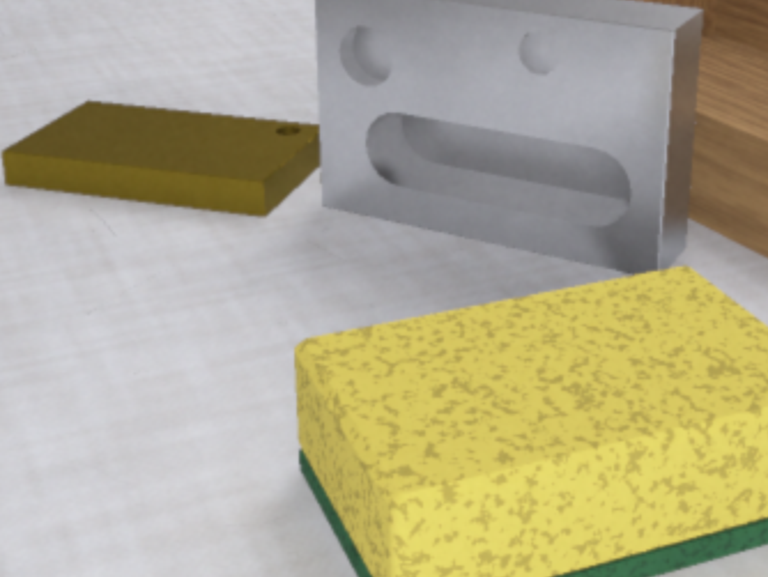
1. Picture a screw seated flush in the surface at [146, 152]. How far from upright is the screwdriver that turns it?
Approximately 0 deg.
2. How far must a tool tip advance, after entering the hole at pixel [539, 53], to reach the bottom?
Approximately 0.3 centimetres.
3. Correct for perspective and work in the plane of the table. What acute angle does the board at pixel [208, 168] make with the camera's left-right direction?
Approximately 19 deg.
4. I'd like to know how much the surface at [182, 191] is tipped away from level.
Approximately 90 deg.
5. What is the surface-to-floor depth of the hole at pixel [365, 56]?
Approximately 0.8 centimetres.
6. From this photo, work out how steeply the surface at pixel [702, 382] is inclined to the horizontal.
Approximately 0 deg.
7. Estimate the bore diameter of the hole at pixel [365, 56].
Approximately 1.9 centimetres.
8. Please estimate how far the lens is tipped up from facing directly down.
Approximately 63 deg.
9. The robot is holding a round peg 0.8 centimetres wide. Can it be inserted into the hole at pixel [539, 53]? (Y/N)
Y.
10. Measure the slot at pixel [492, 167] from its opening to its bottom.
Approximately 2.3 centimetres.
